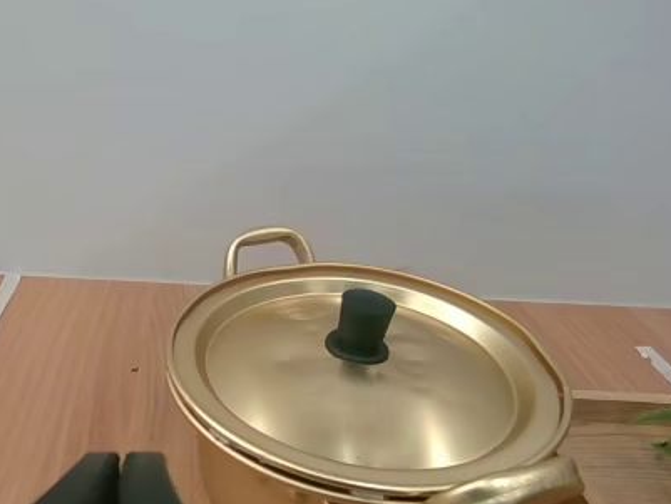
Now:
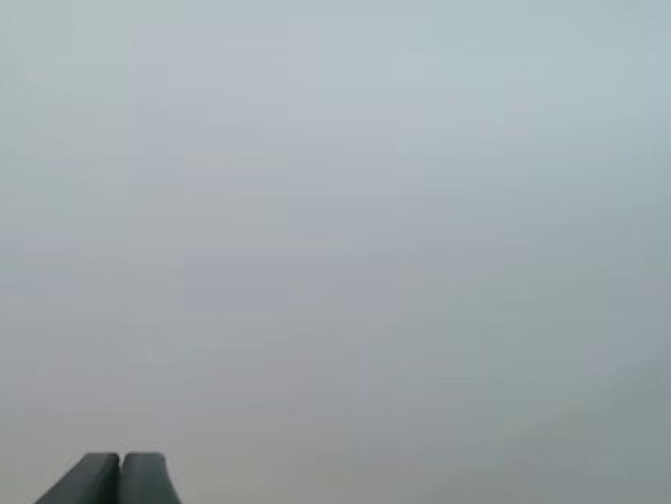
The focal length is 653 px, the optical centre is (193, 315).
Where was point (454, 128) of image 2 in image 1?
out of view
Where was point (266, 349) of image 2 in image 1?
out of view
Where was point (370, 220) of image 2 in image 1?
out of view
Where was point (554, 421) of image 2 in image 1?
out of view
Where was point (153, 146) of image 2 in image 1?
out of view
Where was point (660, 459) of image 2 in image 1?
out of view
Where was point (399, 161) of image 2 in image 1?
out of view
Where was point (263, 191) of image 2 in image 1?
out of view
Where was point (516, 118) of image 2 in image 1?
out of view
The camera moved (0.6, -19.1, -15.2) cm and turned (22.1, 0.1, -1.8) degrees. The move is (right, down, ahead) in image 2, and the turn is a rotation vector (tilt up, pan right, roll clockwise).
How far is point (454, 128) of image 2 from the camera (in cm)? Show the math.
Match in image 1: out of view, so can't triangulate
Depth by eye ≈ 51.6 cm
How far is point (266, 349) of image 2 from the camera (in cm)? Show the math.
Match in image 1: out of view, so can't triangulate
Depth by eye ≈ 56.2 cm
